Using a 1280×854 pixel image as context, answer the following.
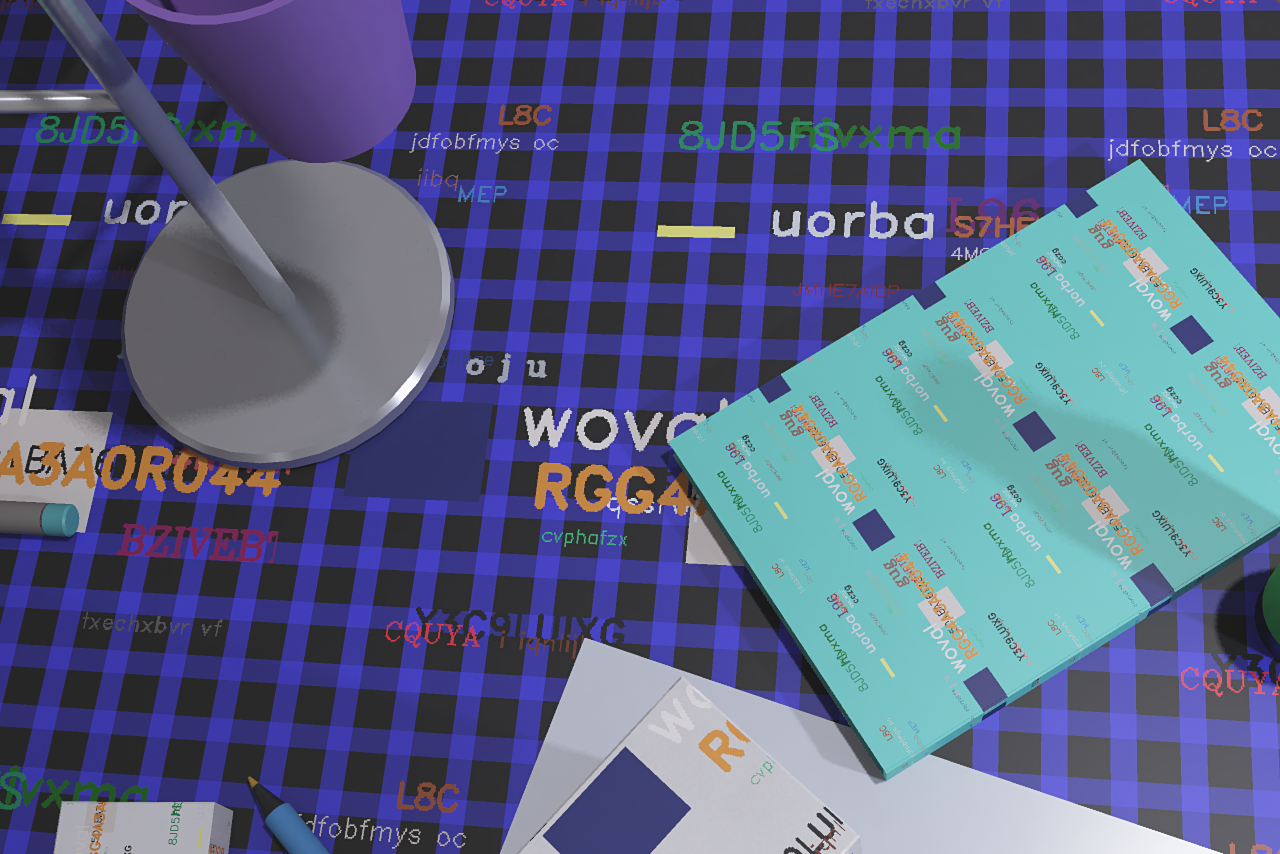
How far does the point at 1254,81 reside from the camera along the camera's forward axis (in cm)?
74.3

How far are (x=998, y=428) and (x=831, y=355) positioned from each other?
0.076 m

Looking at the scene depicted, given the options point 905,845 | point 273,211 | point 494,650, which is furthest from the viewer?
point 273,211

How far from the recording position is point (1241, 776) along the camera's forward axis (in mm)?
630

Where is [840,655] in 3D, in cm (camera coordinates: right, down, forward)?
(7.9, 9.0, 65.2)

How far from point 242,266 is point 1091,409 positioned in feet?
1.181

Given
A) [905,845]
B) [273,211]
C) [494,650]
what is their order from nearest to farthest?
[905,845], [494,650], [273,211]

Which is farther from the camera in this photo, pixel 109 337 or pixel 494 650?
pixel 109 337

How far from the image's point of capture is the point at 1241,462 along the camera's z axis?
2.165 feet

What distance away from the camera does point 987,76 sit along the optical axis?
76.3 cm

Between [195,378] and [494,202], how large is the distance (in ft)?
0.518

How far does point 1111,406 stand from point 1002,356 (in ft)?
0.159

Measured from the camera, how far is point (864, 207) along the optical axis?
745 mm

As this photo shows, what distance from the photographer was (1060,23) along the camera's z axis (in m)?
0.769

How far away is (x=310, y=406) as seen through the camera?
0.729 meters

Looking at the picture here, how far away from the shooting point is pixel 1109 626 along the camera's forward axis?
642 millimetres

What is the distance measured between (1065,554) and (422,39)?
39.8 centimetres

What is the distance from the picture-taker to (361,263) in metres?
0.753

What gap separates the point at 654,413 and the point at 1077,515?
0.183m

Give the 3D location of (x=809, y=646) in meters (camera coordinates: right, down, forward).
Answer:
(0.067, 0.087, 0.655)

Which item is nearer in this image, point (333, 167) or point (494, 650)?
point (494, 650)

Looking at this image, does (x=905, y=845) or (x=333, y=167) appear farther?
(x=333, y=167)

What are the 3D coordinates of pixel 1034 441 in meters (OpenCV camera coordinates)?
(0.160, 0.006, 0.675)
